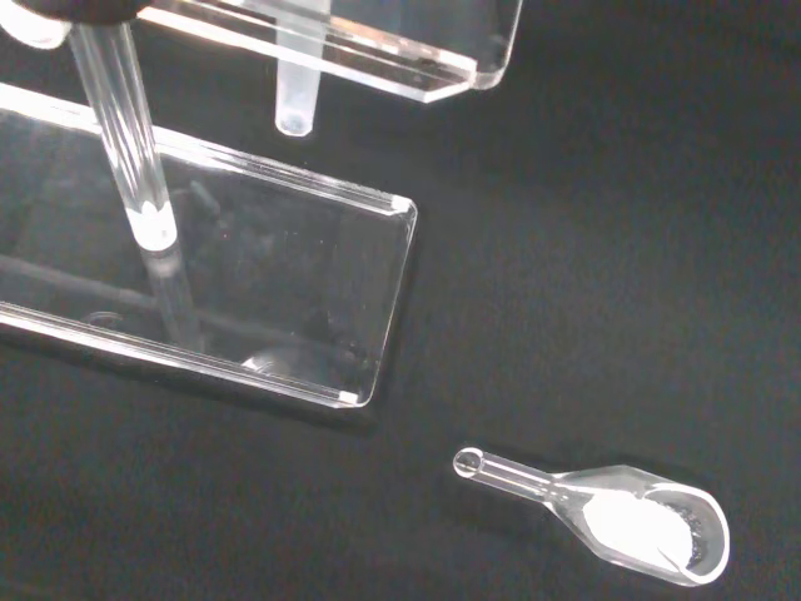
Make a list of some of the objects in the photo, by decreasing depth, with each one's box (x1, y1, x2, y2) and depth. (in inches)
1. white powder: [125, 200, 178, 252]; 11.6 in
2. glass weighing funnel: [453, 447, 730, 586]; 11.6 in
3. white powder: [583, 491, 692, 572]; 11.5 in

